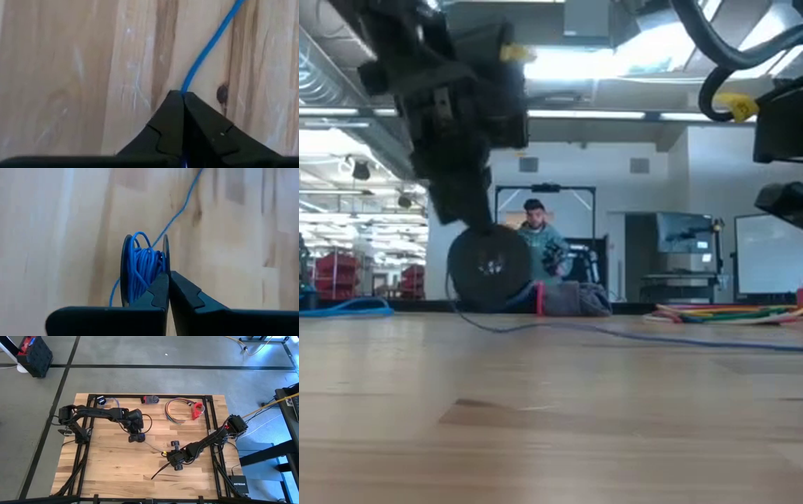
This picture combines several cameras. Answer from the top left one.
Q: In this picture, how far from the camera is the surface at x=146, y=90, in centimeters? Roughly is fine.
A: 11 cm
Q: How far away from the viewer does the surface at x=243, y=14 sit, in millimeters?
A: 109 mm
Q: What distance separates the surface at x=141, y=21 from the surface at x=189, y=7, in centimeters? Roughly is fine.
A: 2 cm
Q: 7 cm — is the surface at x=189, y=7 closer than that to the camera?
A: no
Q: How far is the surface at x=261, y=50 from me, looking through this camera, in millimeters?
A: 111 mm
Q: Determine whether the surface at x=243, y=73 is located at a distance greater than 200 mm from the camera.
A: no
